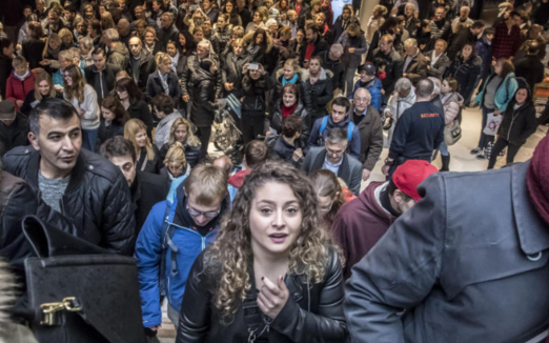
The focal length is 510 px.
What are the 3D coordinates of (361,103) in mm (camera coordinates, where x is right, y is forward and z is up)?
(1114, 6663, 874)

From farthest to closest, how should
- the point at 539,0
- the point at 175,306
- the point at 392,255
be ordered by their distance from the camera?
the point at 539,0, the point at 175,306, the point at 392,255

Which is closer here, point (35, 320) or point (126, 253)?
point (35, 320)

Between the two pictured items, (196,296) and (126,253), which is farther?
(126,253)

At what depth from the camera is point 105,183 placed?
10.3 ft

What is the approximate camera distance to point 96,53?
24.5ft

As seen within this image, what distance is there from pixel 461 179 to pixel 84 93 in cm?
616

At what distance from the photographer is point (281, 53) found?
9.59 m

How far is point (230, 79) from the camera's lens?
28.2 ft

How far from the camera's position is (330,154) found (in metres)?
5.03

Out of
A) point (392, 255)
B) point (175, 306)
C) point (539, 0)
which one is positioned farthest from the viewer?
point (539, 0)

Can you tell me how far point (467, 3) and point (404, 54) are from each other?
24.5 ft

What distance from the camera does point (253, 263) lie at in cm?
224

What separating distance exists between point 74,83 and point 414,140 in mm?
4431

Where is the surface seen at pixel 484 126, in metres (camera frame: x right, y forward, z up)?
(3.57, 8.93, 0.76)

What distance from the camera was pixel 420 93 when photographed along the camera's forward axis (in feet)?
21.2

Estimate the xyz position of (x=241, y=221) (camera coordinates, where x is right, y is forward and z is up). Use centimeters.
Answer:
(-15, 232, -23)

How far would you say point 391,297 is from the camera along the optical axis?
139 cm

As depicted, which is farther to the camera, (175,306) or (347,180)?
(347,180)

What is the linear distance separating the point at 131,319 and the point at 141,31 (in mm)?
9478

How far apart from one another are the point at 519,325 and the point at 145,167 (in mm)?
4192

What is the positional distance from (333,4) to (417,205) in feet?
46.1

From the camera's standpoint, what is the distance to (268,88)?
26.1 ft
